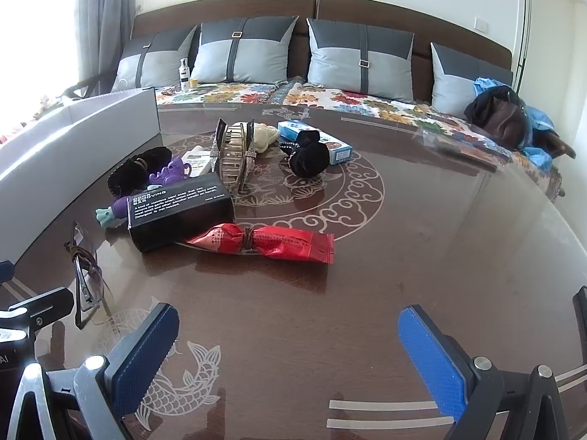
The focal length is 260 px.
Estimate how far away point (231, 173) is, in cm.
30.3
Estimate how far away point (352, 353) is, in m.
0.168
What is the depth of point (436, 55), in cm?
102.8
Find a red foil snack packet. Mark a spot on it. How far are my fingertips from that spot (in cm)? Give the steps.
Where the fingertips would meet: pixel (288, 302), depth ≈ 12.9 cm
Red foil snack packet: pixel (276, 242), depth ≈ 22.0 cm
Forward = object depth - fingertip depth = 22.0 - 12.9 = 9.1 cm
Right of the fingertips ≈ -0.9 cm
Down from the fingertips ≈ -2.6 cm
Distance = √(forward² + right² + down²) = √(9.1² + (-0.9)² + (-2.6)²) = 9.5 cm
